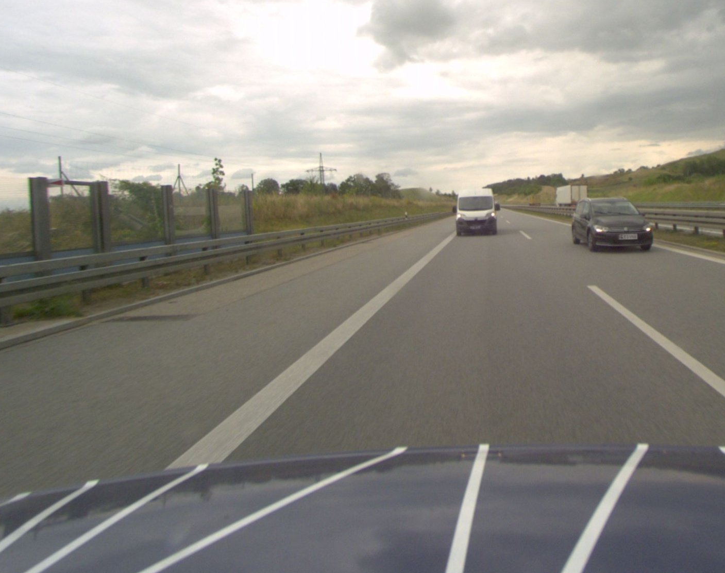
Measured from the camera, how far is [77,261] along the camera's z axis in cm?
1083

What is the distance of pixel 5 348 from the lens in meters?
7.38

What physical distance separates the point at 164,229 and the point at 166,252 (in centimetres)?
417

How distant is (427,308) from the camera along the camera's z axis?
7.77 meters

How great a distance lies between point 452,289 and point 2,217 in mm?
11483

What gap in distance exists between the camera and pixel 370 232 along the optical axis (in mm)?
28811

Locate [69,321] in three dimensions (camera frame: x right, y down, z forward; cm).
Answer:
(-405, 41, 835)

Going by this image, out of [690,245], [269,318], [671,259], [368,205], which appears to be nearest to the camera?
[269,318]

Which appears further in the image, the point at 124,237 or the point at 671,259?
the point at 124,237

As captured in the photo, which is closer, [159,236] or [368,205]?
[159,236]

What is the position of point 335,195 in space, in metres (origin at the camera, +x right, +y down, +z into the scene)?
(-1.61, -6.49, 34.44)

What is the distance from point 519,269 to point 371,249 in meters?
8.86

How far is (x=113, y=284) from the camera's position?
948 centimetres

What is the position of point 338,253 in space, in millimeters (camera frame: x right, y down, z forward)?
(-692, -1234, 18227)

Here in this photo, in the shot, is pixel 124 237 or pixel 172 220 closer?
pixel 172 220

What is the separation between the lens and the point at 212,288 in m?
11.3

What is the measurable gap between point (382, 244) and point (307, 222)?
5.81 m

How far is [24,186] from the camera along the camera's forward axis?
383 inches

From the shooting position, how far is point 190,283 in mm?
12130

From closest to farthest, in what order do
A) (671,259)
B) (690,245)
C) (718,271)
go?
(718,271)
(671,259)
(690,245)

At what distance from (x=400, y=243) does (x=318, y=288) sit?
36.1 feet

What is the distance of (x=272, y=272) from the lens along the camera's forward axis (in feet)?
45.1

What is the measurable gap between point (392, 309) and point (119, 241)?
9.50 metres
